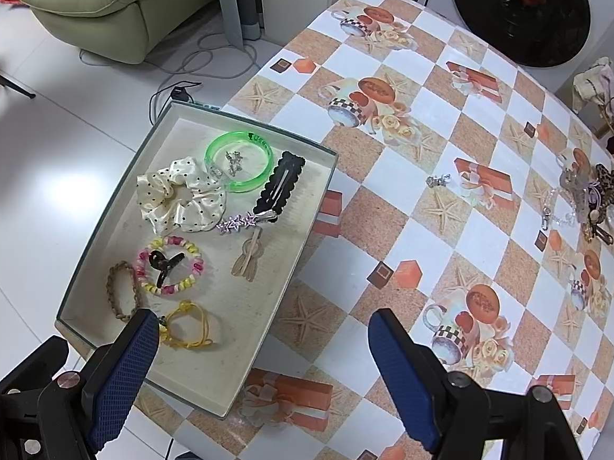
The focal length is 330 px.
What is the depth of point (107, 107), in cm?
111.4
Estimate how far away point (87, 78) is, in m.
1.181
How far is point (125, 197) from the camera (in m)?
0.351
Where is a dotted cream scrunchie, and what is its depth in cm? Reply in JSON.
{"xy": [167, 213], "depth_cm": 32.5}
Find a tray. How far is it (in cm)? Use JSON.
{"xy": [208, 377], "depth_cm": 30.3}
